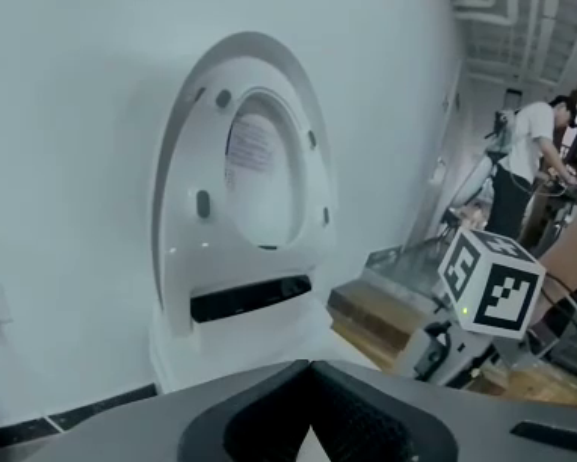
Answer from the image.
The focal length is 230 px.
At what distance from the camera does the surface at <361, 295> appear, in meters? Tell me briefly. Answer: From the viewpoint of this photo, the surface at <361, 295> is 1.258 m away.
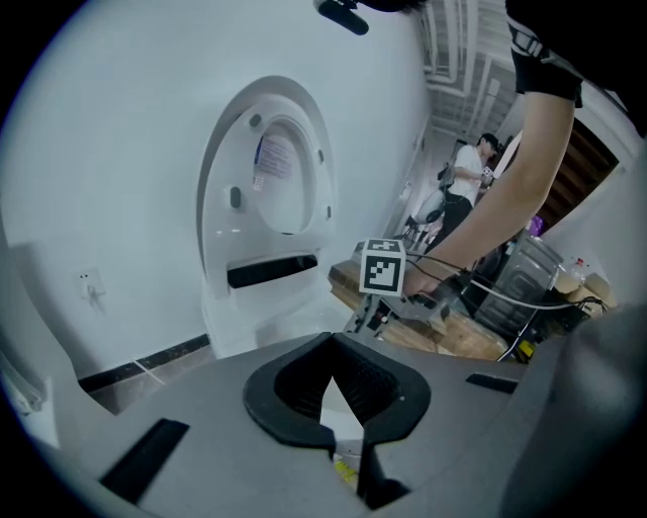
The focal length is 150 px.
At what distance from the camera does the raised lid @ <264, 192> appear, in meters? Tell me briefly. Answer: From the viewpoint of this photo, the raised lid @ <264, 192> is 0.371 m away.
